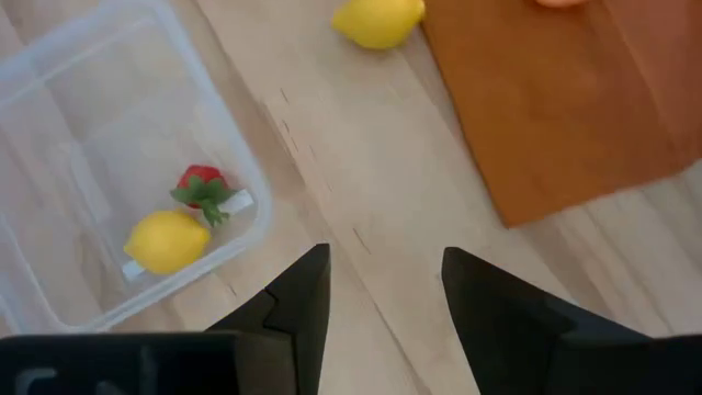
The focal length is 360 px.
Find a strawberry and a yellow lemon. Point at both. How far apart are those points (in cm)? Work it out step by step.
Strawberry: at (203, 191), depth: about 23.8 cm
Yellow lemon: at (376, 22), depth: about 23.4 cm
Gap across the image: about 16.1 cm
Depth gap = 23.8 - 23.4 = 0.4 cm
Straight-line distance = sqrt(gap across the image^2 + depth gap^2) = sqrt(16.1^2 + 0.4^2) = 16.1 cm
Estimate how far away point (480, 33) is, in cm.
25.8
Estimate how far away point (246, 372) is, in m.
0.039
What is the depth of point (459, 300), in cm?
9.6
